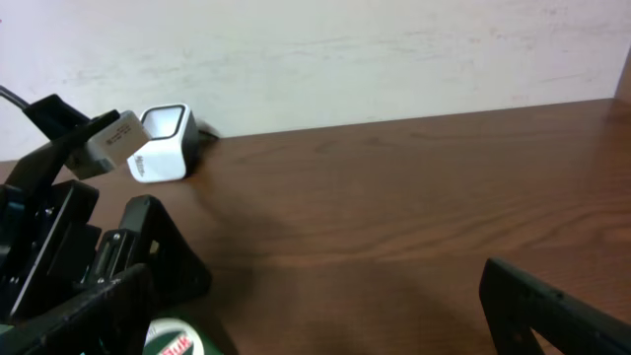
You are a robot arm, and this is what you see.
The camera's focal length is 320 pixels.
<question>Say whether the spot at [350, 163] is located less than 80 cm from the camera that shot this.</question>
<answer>yes</answer>
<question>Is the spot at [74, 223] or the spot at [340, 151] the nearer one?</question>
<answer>spot at [74, 223]</answer>
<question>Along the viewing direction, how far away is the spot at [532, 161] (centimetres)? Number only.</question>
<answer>42.7</answer>
